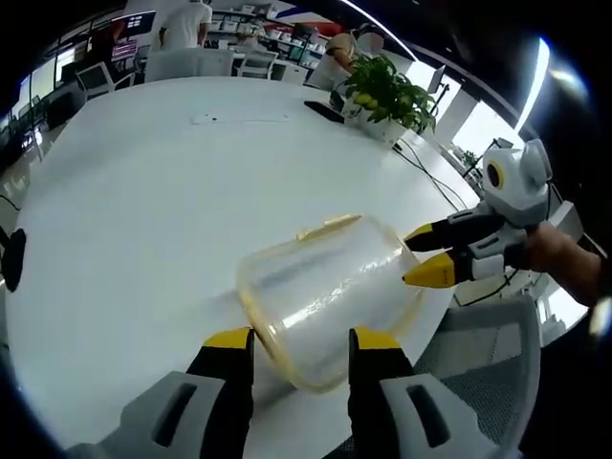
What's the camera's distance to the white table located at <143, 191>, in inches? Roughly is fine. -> 8 inches
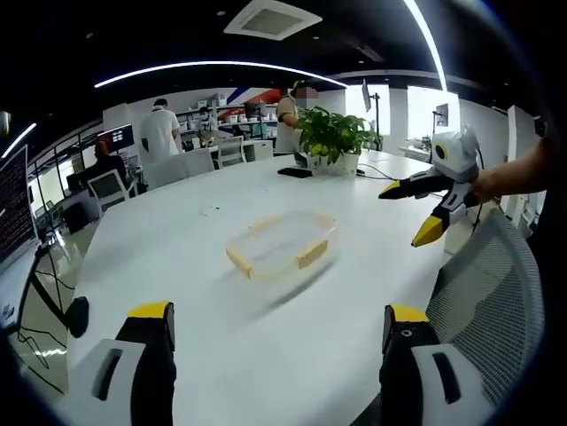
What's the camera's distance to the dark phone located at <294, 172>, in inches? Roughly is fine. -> 34 inches
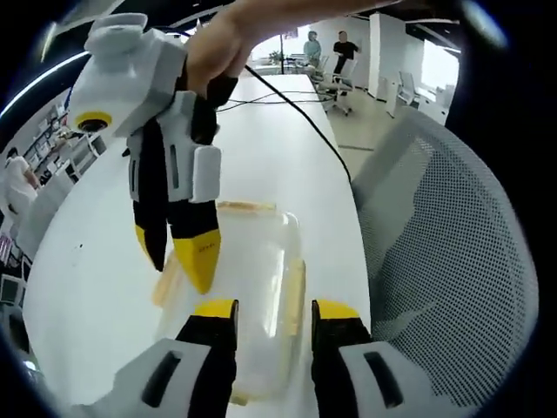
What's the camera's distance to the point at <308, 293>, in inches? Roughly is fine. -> 8 inches
